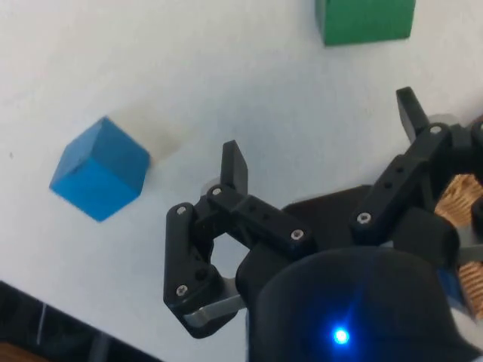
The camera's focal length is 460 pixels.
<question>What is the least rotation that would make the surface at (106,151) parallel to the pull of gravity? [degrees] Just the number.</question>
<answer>1</answer>
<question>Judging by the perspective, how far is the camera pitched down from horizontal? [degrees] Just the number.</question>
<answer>48</answer>
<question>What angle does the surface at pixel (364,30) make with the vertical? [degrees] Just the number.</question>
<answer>78</answer>
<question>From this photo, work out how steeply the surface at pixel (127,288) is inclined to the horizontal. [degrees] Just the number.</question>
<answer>0</answer>
